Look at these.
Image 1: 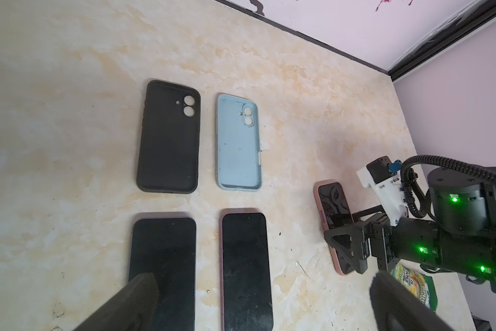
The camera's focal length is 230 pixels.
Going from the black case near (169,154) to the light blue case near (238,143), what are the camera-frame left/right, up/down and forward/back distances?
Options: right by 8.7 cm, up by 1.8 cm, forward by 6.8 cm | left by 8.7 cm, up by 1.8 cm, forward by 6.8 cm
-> right by 8.7 cm, up by 1.8 cm, forward by 6.8 cm
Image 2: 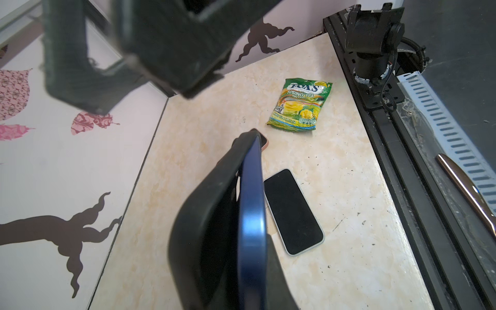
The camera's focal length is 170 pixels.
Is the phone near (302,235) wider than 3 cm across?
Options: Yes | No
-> Yes
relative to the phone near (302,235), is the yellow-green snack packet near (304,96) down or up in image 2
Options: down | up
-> up
